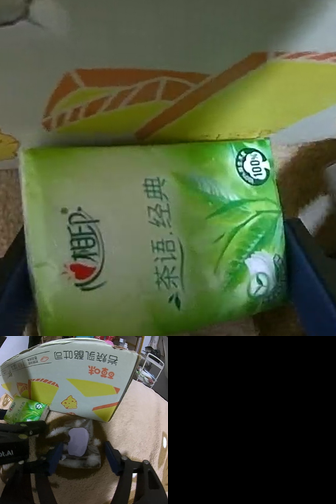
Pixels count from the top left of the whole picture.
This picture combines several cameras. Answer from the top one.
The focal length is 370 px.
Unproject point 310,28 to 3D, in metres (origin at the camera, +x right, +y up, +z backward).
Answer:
(0.025, 0.024, -0.060)

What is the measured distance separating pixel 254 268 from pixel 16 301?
0.063 meters

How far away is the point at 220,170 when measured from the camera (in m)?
0.102

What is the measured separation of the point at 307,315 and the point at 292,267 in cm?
1.6

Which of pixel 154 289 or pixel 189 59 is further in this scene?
pixel 154 289

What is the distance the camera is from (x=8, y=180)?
125 mm

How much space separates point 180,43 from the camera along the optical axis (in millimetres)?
60

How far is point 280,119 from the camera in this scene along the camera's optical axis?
0.350 ft

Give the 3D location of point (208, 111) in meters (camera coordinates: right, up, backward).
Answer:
(0.010, 0.014, -0.094)

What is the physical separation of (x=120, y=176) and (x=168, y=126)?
20 millimetres

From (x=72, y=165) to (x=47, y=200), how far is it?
1.1 centimetres

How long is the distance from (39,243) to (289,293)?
7.1 centimetres

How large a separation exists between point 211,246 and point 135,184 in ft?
0.084

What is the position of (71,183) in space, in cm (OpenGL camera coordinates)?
(-2.3, -0.4, -8.7)

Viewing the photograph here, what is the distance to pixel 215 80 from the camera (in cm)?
7.7

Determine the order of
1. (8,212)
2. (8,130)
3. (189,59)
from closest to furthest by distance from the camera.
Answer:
(189,59)
(8,130)
(8,212)

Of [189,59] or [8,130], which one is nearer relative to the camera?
[189,59]

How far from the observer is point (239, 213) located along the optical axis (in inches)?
3.95

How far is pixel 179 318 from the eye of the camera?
9.0 cm

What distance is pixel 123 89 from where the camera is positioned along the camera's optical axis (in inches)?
2.97

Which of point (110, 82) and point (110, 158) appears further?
point (110, 158)

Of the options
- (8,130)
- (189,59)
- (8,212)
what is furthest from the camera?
(8,212)

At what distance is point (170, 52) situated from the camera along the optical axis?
0.063 m
